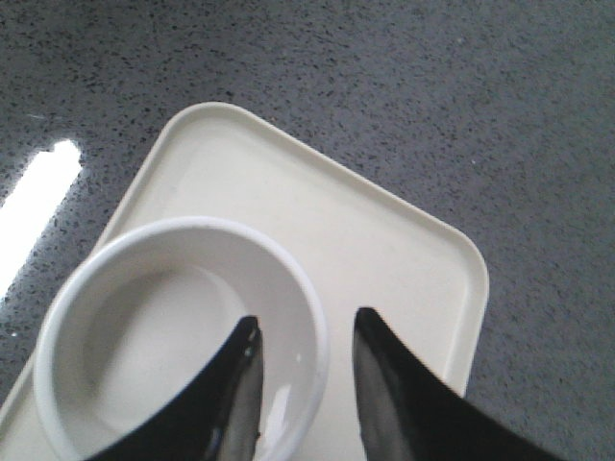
Camera-wise, the surface at x=304, y=420 or the surface at x=581, y=333, which is closer?
A. the surface at x=581, y=333
B. the surface at x=304, y=420
-> B
For this image, determine the depth of the surface at x=613, y=182.
A. 11.1 cm
B. 39.0 cm
C. 20.8 cm
D. 73.1 cm
-> B
Determine whether the surface at x=510, y=436 is positioned farther from the camera than the surface at x=131, y=382.
A. Yes
B. No
-> B
Where along the depth axis is the surface at x=306, y=355, counting from the camera?
A. 18.1 cm
B. 37.1 cm
-> A
Give me the range from the camera to the surface at x=170, y=126.
A. 15.7 cm
B. 24.7 cm
-> B
Any idea how far the surface at x=306, y=355 is from the surface at x=510, y=436?
A. 12.1 cm
B. 28.3 cm
C. 43.4 cm
D. 18.5 cm
-> A
How far are the surface at x=613, y=182 and the surface at x=581, y=333 from each other?
A. 81.2 cm
B. 44.4 cm
C. 24.3 cm
D. 13.3 cm
-> D
